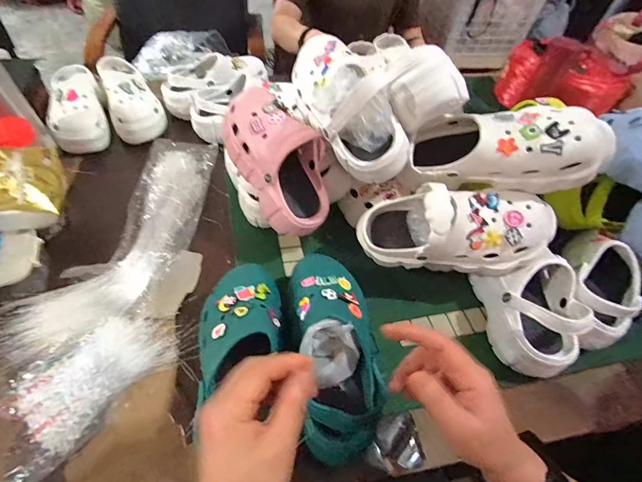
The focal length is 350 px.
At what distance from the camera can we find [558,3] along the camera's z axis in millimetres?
2172

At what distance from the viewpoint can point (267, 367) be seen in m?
0.258

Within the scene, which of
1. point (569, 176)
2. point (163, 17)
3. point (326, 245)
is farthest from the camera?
point (163, 17)

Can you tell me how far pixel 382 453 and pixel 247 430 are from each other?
28.9cm

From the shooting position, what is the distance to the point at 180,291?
557mm

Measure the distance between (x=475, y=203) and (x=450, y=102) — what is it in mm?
141

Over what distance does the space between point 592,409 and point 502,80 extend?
88.0cm

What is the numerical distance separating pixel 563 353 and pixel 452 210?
0.844ft

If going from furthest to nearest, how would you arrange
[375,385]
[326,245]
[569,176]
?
[326,245]
[569,176]
[375,385]

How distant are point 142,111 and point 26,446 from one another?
60.7 centimetres

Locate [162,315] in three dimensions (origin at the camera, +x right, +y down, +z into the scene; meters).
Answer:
(-0.243, 0.114, 0.526)

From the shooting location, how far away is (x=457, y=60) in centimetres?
250.6

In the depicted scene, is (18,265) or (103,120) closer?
(18,265)

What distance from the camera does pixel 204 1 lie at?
124.9 centimetres

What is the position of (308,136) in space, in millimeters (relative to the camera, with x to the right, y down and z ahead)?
(-20, -158, 521)

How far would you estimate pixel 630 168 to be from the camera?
1.673 feet

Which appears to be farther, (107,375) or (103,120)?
(103,120)

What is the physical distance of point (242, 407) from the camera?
0.240 metres

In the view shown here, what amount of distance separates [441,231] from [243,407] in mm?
332

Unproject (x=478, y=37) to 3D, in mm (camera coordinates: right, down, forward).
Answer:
(1032, -1344, 2318)

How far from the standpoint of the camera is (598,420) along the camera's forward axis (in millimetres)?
515

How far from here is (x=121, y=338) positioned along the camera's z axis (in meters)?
0.484

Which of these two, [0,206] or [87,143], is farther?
[87,143]
